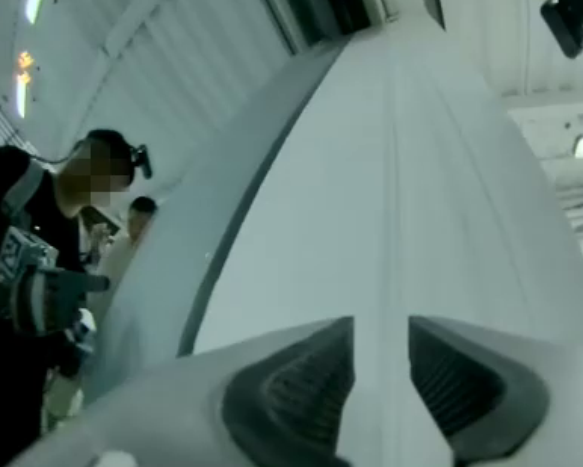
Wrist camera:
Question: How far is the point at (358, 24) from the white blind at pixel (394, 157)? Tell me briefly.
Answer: About 95.6 cm.

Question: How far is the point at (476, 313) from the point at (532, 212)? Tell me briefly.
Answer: About 10.2 cm.

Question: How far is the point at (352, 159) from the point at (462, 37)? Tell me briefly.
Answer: About 131.7 cm.

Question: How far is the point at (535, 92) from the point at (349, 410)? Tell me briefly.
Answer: About 185.6 cm.

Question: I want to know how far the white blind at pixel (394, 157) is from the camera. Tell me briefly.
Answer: Around 23.3 cm.

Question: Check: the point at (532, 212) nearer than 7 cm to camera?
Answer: nope

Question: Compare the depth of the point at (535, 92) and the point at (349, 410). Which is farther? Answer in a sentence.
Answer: The point at (535, 92), it's more distant.

